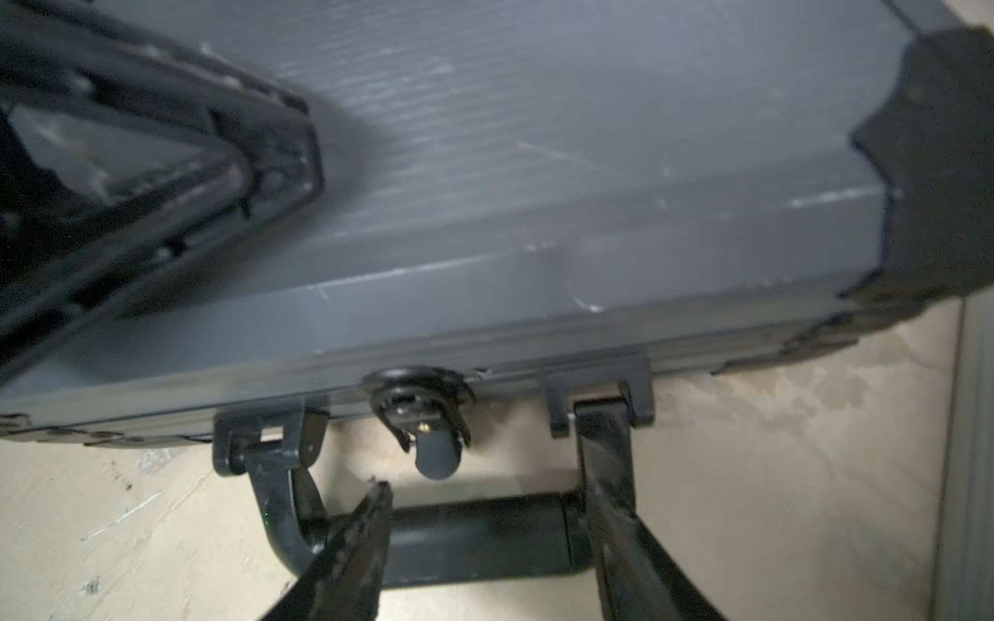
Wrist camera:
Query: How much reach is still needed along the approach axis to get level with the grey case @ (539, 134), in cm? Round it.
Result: About 3 centimeters along the axis.
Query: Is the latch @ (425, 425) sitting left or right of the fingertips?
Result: Easy: left.
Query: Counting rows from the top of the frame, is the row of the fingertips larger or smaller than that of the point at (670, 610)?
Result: The row number is smaller for the fingertips.
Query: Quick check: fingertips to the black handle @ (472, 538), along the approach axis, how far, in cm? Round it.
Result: About 2 centimeters, forward only.
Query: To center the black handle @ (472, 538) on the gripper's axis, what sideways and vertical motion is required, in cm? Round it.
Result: You'd move 1 centimeter left and 4 centimeters down.
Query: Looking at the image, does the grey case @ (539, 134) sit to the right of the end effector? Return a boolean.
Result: True
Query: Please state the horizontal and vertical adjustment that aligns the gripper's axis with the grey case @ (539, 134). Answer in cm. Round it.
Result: Move the gripper 1 centimeter right and 9 centimeters up.
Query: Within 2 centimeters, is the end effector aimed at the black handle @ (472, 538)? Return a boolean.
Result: False
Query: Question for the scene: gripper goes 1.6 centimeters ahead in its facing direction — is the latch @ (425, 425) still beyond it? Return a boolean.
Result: True
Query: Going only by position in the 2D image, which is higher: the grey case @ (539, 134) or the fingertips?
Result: The grey case @ (539, 134) is higher in the 2D image.
